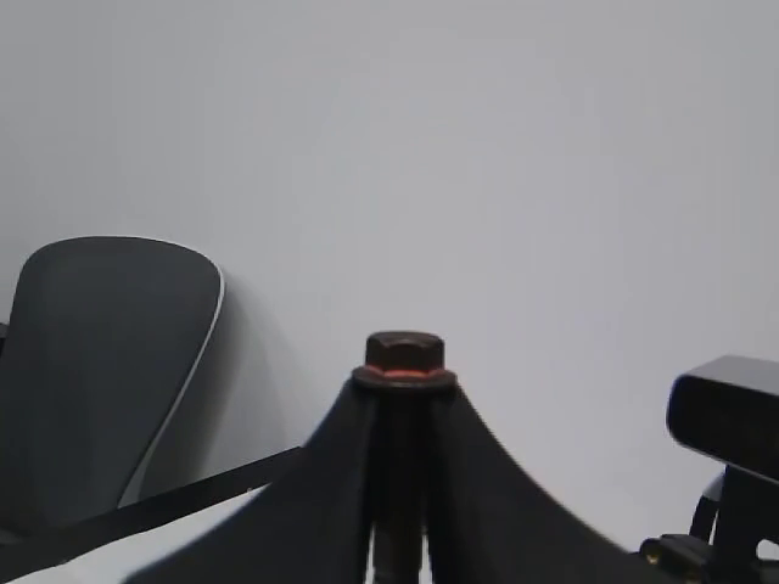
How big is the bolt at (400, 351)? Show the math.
Physical size ≈ 1.5 cm
Opposite edges: (365, 351), (443, 351)
Size in pixels = 443 - 365 = 78 px
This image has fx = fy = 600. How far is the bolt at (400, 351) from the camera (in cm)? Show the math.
Depth = focal length · physical size / size in pixels = 600 · 1.5 / 78 = 11.5 cm
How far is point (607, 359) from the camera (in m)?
0.620
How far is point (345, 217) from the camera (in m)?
0.806
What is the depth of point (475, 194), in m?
0.694
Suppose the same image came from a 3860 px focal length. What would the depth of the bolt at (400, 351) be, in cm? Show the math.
Depth = focal length · physical size / size in pixels = 3860 · 1.5 / 78 = 74.2 cm
